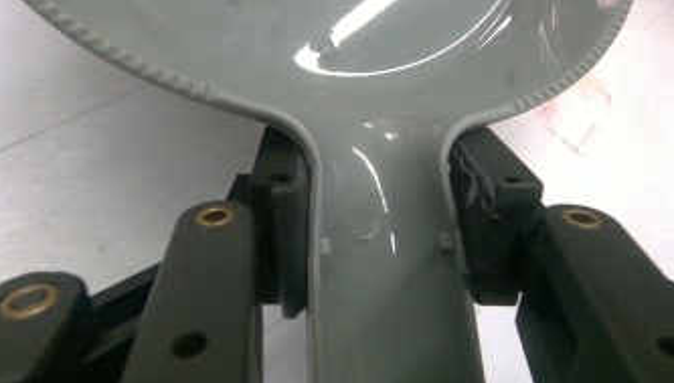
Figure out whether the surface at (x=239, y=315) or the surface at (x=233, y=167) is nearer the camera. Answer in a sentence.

It's the surface at (x=239, y=315).

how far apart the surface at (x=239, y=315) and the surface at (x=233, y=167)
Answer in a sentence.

That's roughly 102 mm.

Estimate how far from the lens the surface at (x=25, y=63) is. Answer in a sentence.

It's 145 mm away.

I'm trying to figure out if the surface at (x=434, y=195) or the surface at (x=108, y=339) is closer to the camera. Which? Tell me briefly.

the surface at (x=108, y=339)

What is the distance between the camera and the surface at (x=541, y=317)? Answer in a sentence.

Its depth is about 72 mm.

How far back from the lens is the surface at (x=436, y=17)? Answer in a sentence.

It's about 114 mm away.

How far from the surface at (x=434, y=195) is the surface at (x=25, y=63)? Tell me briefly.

Just about 141 mm.

